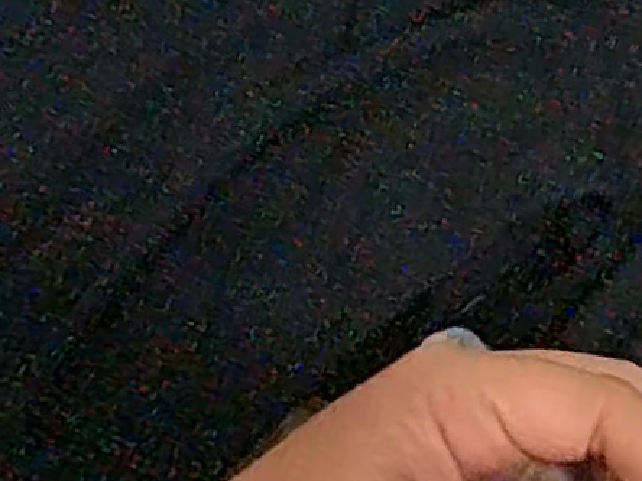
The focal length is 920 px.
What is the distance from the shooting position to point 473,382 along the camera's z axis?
0.651 ft

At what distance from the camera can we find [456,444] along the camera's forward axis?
197 mm

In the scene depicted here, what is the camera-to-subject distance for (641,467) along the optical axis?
0.613 feet

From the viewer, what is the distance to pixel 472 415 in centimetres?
19.7

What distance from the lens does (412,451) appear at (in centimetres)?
19.8

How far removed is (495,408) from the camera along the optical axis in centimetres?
19.6

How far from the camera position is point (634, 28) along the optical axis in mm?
394
